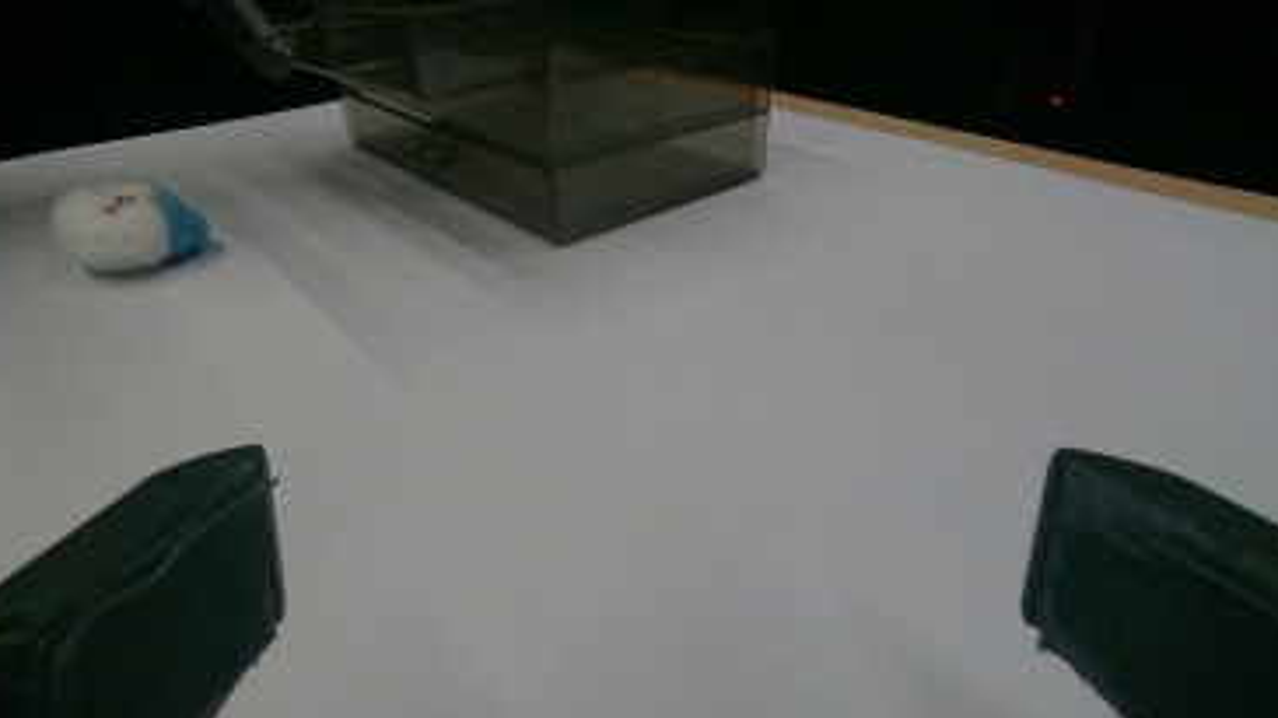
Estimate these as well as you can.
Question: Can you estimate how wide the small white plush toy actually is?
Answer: 40 mm

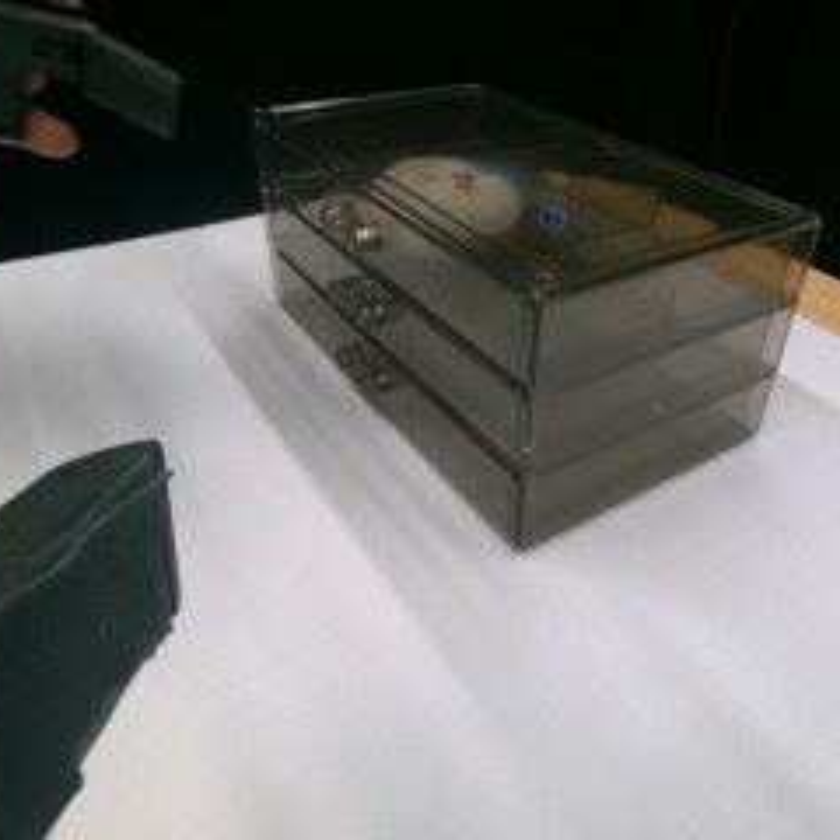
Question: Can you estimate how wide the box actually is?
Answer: 258 mm

